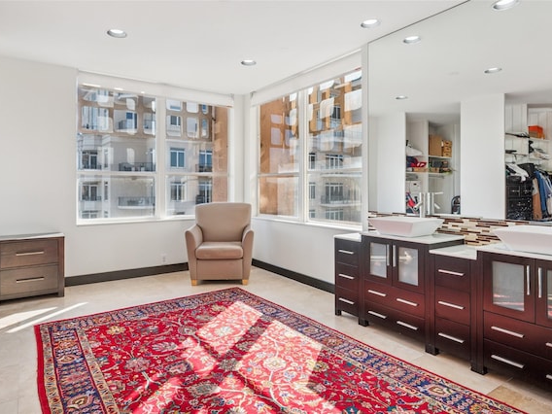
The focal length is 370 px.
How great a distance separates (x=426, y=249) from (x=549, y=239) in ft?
2.56

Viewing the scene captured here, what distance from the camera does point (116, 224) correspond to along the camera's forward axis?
15.8 feet

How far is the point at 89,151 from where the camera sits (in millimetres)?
4785

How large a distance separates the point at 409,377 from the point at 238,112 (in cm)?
466

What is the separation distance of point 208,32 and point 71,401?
3106mm

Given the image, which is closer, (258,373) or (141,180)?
(258,373)

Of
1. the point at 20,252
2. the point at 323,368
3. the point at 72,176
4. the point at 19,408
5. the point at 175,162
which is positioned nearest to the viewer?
the point at 19,408

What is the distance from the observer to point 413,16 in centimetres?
312

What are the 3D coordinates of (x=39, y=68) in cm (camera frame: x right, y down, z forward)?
(-277, -162, 425)

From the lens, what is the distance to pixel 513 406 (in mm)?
2063

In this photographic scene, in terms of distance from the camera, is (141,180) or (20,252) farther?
(141,180)

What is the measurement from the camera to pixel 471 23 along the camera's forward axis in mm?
2881

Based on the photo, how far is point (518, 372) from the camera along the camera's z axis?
2249mm

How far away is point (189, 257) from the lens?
4556mm

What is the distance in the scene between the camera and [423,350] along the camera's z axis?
2787 mm

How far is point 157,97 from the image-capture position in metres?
5.24

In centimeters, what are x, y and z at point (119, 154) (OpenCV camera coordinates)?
(-216, -73, 502)

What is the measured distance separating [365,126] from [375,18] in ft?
3.38

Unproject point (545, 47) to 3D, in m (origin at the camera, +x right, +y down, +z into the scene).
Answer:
(1.83, -1.08, 2.56)

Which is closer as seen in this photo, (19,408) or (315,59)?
(19,408)

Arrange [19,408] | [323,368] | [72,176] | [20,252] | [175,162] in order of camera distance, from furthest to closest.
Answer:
1. [175,162]
2. [72,176]
3. [20,252]
4. [323,368]
5. [19,408]

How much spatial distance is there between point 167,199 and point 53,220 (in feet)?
4.96

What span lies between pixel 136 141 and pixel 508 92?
4.38 meters
